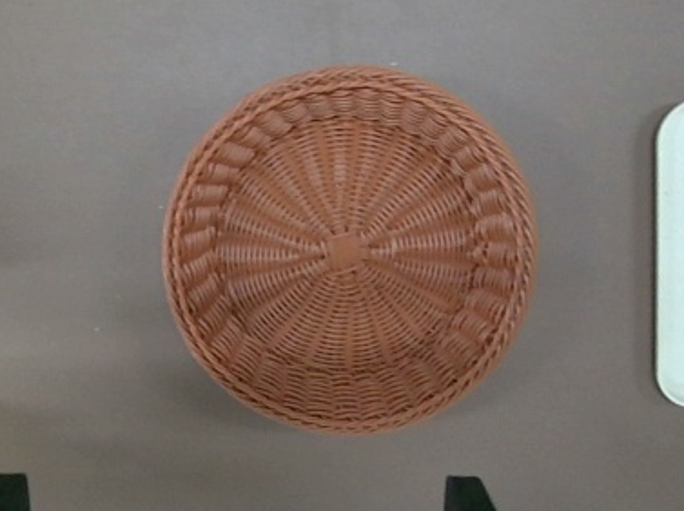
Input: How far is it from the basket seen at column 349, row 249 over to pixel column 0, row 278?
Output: Roughly 30.9 cm in a straight line.
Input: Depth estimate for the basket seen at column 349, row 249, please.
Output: That's 59.5 cm.
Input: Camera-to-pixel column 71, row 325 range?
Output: Roughly 61.2 cm from the viewpoint.
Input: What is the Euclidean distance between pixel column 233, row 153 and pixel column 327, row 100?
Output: Somewhere around 8.5 cm.
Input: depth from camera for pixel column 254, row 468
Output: About 64.0 cm.
